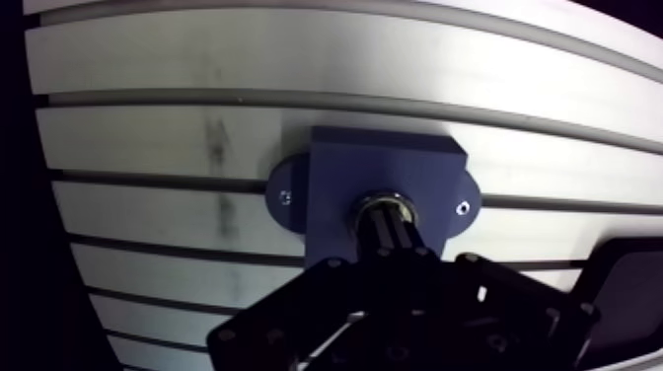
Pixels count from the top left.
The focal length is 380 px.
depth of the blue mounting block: 7.1 inches
